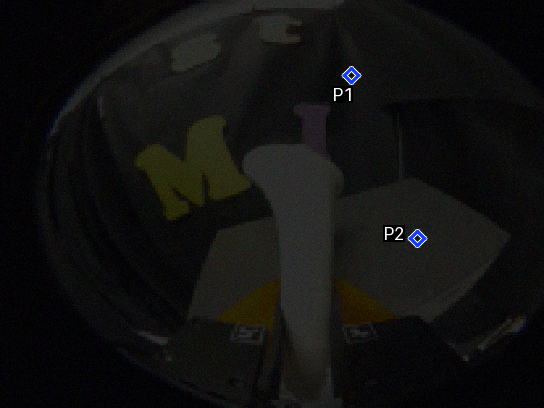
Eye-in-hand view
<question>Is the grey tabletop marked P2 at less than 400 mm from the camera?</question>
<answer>Yes</answer>
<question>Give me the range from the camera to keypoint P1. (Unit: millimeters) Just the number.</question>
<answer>461</answer>
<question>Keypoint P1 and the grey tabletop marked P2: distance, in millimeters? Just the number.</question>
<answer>669</answer>
